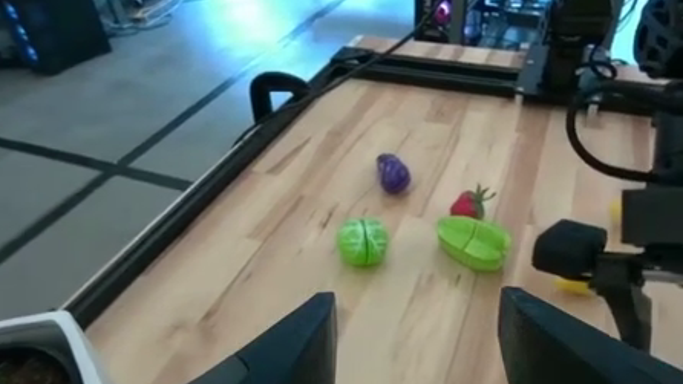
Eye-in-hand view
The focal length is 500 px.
**Align with the strawberry at 467,205: left or right? Return JSON.**
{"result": "right"}

**From the fingertips, how far forward (along the gripper axis) is the strawberry at 467,205? In cm, please. Return JSON.**
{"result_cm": 41.6}

